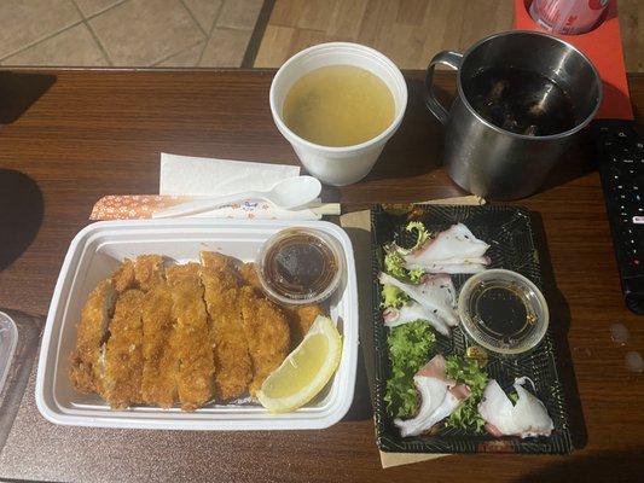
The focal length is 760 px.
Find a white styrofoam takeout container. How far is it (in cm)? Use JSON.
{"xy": [179, 248], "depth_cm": 58.9}
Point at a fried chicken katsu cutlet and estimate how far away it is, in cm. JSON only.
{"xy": [183, 333], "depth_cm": 54.3}
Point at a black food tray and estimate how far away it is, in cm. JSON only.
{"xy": [499, 367], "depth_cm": 54.7}
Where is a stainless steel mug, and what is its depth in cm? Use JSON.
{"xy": [494, 144], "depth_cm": 53.2}
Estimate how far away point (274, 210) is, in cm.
59.0
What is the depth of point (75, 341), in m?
0.552
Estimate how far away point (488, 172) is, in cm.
56.5
